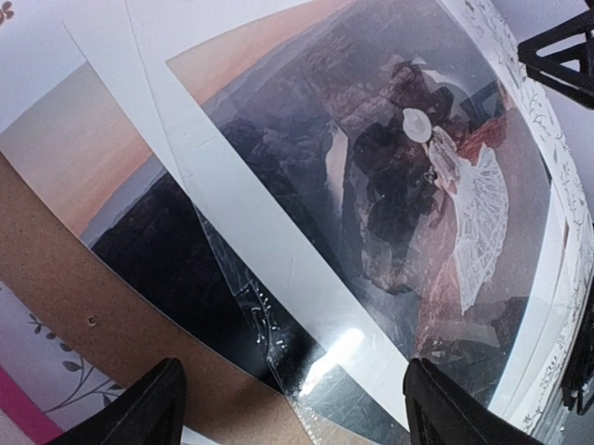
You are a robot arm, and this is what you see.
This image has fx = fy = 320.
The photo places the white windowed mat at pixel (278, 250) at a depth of 119 mm.
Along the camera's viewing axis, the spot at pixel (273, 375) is 111 mm out.
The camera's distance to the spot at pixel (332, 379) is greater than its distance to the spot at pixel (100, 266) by 27 mm.
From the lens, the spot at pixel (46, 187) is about 88 mm away.
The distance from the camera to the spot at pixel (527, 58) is 169 mm.
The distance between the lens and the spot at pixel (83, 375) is 85 mm.
